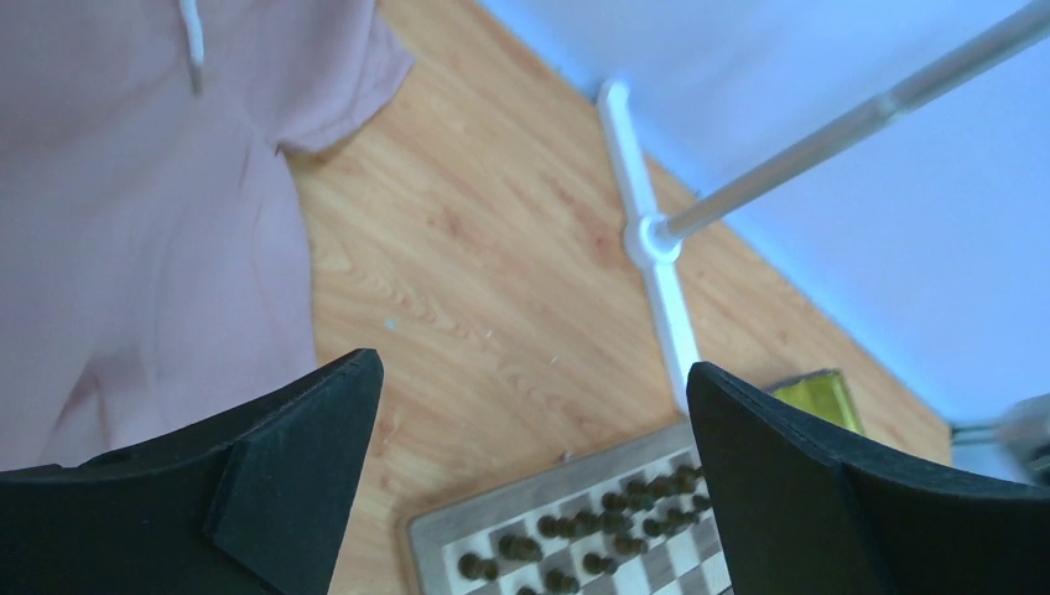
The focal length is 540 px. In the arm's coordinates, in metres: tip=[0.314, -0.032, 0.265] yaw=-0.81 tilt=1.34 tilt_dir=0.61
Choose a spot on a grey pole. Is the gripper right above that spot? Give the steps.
Grey pole: at (1022, 27)
Spot straight below the gripper: (326, 465)
Error right in the picture ≈ 0.263 m
Error up in the picture ≈ 0.223 m
Picture right, in the arm's axes = (cos(yaw), sin(yaw)) = (cos(-0.81), sin(-0.81)) = (0.689, -0.724)
Picture up, in the arm's axes = (-sin(yaw), cos(yaw)) = (0.724, 0.689)
Move = error right × picture right + error up × picture up = 0.263 × (0.689, -0.724) + 0.223 × (0.724, 0.689) = (0.343, -0.037) m
Goal = tip + move = (0.314, -0.032) + (0.343, -0.037) = (0.657, -0.069) m
Distance to move = √(0.343² + (-0.037)²) = 0.345 m
Lined up (within 0.02 m)? 0.345 ≥ 0.02, so no
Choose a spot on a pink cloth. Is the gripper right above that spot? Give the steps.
Pink cloth: at (155, 251)
Spot straight below the gripper: (326, 465)
Error right in the picture ≈ -0.115 m
Error up in the picture ≈ 0.084 m
Picture right, in the arm's axes = (cos(yaw), sin(yaw)) = (cos(-0.81), sin(-0.81)) = (0.689, -0.724)
Picture up, in the arm's axes = (-sin(yaw), cos(yaw)) = (0.724, 0.689)
Move = error right × picture right + error up × picture up = -0.115 × (0.689, -0.724) + 0.084 × (0.724, 0.689) = (-0.018, 0.141) m
Goal = tip + move = (0.314, -0.032) + (-0.018, 0.141) = (0.296, 0.109) m
Distance to move = √((-0.018)² + 0.141²) = 0.142 m
Lined up (within 0.02 m)? 0.142 ≥ 0.02, so no
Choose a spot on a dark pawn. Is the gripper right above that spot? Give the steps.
Dark pawn: at (599, 564)
Spot straight below the gripper: (326, 465)
Error right in the picture ≈ 0.194 m
Error up in the picture ≈ -0.057 m
Picture right, in the arm's axes = (cos(yaw), sin(yaw)) = (cos(-0.81), sin(-0.81)) = (0.689, -0.724)
Picture up, in the arm's axes = (-sin(yaw), cos(yaw)) = (0.724, 0.689)
Move = error right × picture right + error up × picture up = 0.194 × (0.689, -0.724) + (-0.057) × (0.724, 0.689) = (0.092, -0.180) m
Goal = tip + move = (0.314, -0.032) + (0.092, -0.180) = (0.406, -0.212) m
Distance to move = √(0.092² + (-0.180)²) = 0.202 m
Lined up (within 0.02 m)? 0.202 ≥ 0.02, so no
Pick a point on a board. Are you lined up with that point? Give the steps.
Board: at (680, 569)
Spot straight below the gripper: (326, 465)
Error right in the picture ≈ 0.287 m
Error up in the picture ≈ -0.062 m
Picture right, in the arm's axes = (cos(yaw), sin(yaw)) = (cos(-0.81), sin(-0.81)) = (0.689, -0.724)
Picture up, in the arm's axes = (-sin(yaw), cos(yaw)) = (0.724, 0.689)
Move = error right × picture right + error up × picture up = 0.287 × (0.689, -0.724) + (-0.062) × (0.724, 0.689) = (0.153, -0.251) m
Goal = tip + move = (0.314, -0.032) + (0.153, -0.251) = (0.467, -0.283) m
Distance to move = √(0.153² + (-0.251)²) = 0.294 m
Lined up (within 0.02 m)? 0.294 ≥ 0.02, so no
